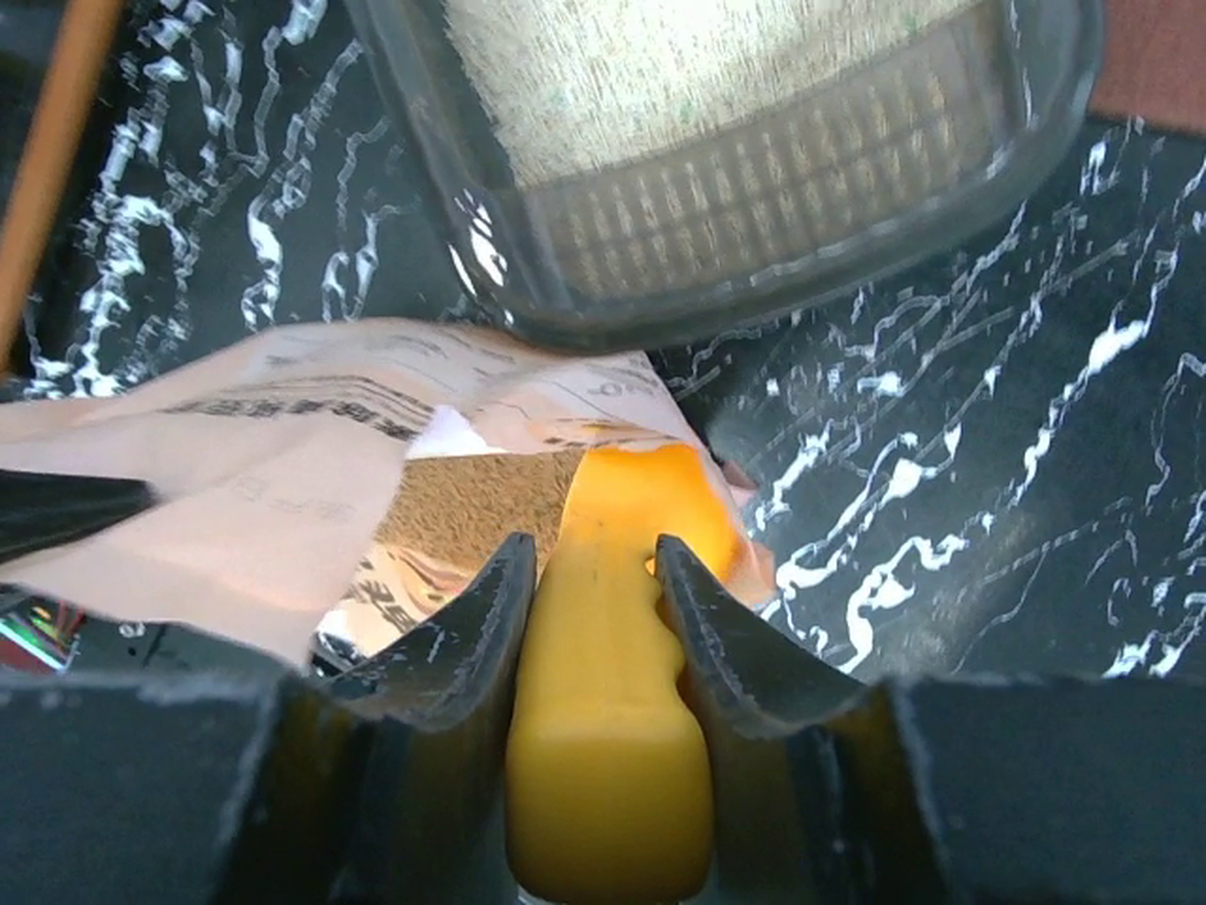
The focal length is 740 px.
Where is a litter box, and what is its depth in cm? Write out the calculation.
Position in the image: (794, 193)
Edges: (430, 176), (1044, 176)
Size in pixels = 1044 − 430 = 614 px
Physical size ≈ 22.9 cm
Depth = focal length × physical size ÷ size in pixels = 740 × 22.9 ÷ 614 = 27.6 cm
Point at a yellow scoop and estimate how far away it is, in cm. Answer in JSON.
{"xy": [609, 783], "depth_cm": 8.0}
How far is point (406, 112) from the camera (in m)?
0.287
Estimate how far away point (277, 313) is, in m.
0.419
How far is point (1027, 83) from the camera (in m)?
0.247
